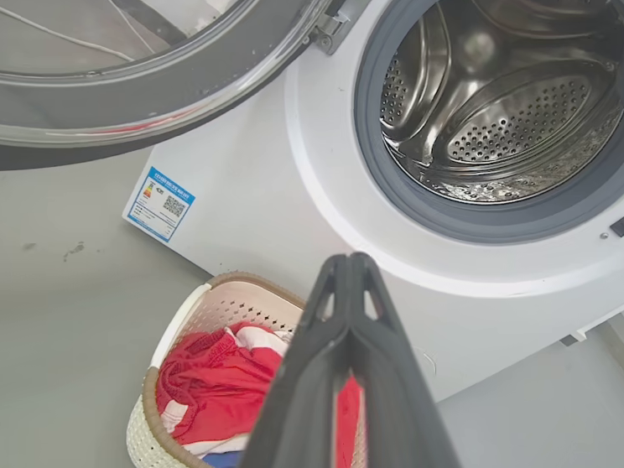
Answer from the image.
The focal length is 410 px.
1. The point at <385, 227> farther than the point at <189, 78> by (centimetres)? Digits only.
24.4
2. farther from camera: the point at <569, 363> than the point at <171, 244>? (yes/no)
yes
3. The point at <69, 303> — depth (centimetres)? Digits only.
56.2
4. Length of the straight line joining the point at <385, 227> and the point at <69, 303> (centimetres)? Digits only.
41.9
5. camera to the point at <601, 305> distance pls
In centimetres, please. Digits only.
50.8
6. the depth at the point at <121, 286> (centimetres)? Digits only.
61.2
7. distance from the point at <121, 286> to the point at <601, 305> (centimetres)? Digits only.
66.6
